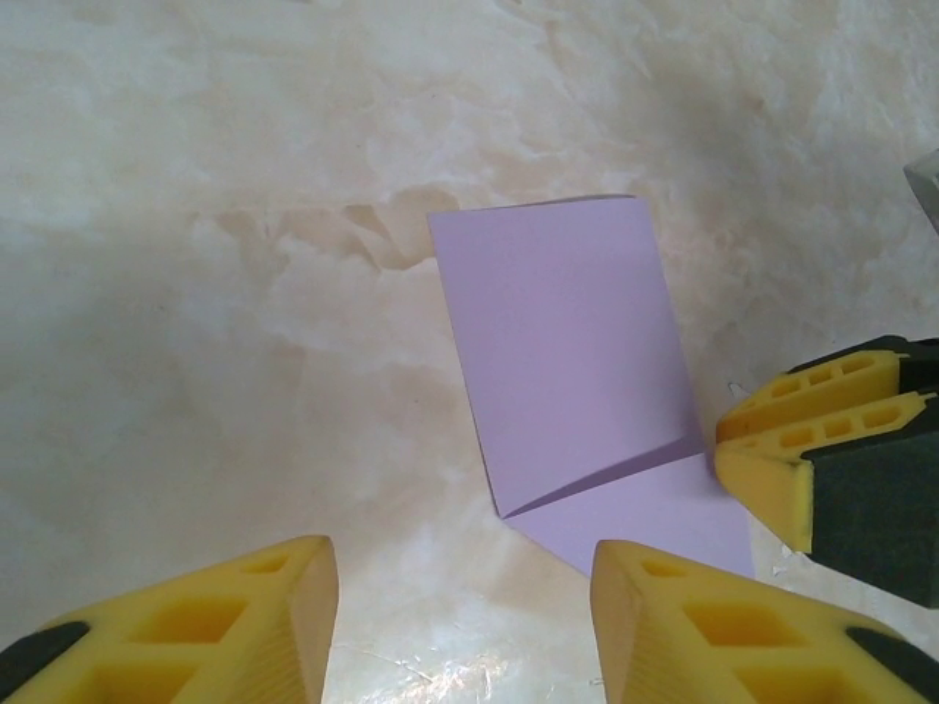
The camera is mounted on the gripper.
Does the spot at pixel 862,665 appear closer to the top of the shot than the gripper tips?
No
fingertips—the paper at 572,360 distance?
Approximately 12.2 cm
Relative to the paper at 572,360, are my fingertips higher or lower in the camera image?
Lower
